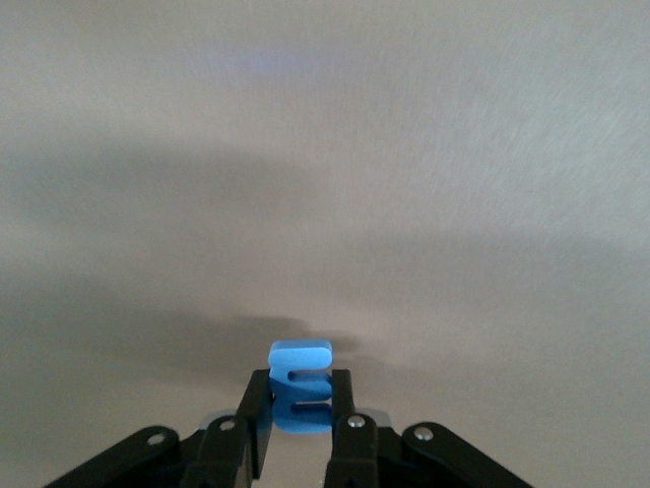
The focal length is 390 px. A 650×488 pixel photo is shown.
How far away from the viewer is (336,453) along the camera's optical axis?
0.319 feet

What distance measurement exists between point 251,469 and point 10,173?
0.166 m

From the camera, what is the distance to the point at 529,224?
0.551 feet

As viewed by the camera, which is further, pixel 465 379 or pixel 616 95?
pixel 465 379

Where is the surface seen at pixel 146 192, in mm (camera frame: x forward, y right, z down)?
(174, -80, -24)

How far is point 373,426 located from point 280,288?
0.266 feet

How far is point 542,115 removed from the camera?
15.8cm

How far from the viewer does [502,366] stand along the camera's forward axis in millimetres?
182

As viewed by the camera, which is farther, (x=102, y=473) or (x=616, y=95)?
(x=616, y=95)

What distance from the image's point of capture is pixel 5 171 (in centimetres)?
17.5

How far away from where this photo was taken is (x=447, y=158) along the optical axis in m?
0.164

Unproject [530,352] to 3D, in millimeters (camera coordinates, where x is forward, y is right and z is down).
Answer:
(180, 94, 49)

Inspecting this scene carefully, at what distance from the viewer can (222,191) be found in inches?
6.78

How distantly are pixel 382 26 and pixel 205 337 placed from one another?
0.156m

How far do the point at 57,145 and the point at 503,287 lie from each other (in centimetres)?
20.7

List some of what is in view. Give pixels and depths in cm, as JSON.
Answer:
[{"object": "small blue letter", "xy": [301, 381], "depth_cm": 14.6}]

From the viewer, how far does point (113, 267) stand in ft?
0.598
